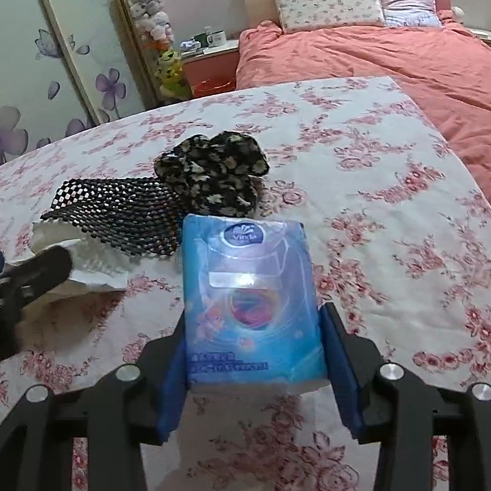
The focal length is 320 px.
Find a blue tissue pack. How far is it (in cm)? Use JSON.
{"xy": [252, 329], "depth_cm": 10.5}
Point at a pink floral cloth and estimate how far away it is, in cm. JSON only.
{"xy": [264, 481], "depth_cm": 10.7}
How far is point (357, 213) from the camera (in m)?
0.204
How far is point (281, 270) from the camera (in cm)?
11.9
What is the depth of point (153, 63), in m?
2.039
